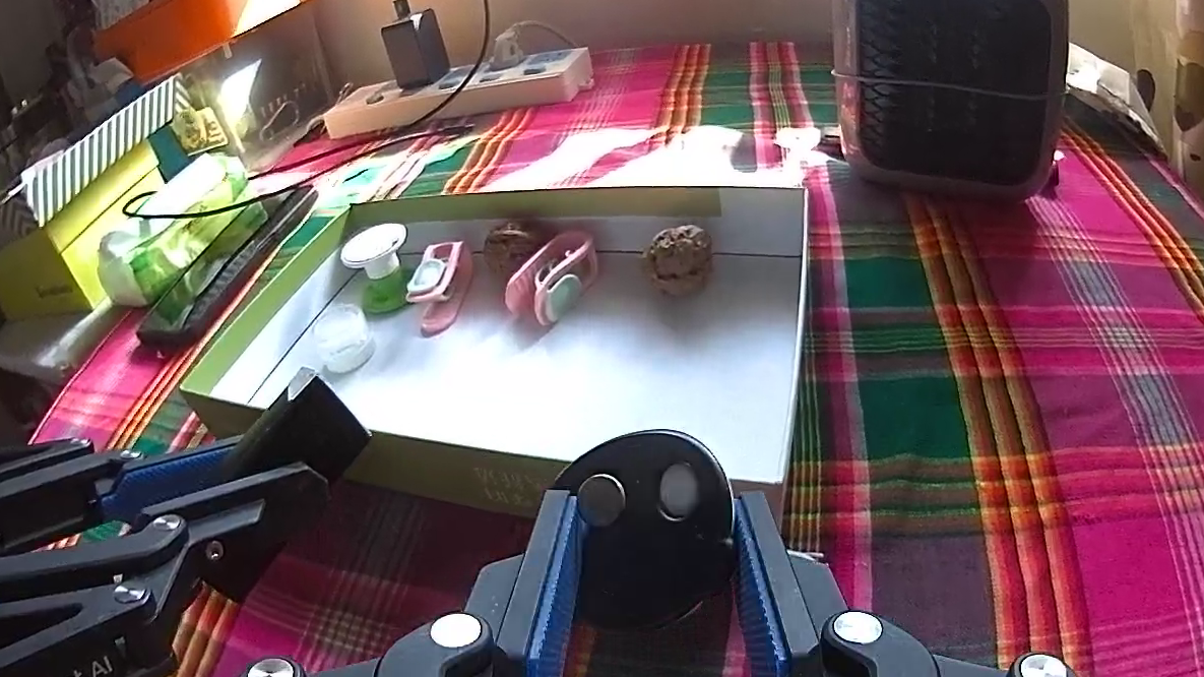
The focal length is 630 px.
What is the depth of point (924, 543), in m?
0.16
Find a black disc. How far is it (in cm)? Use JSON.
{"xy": [654, 498], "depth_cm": 11.6}
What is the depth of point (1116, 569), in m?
0.14
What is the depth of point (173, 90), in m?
0.42
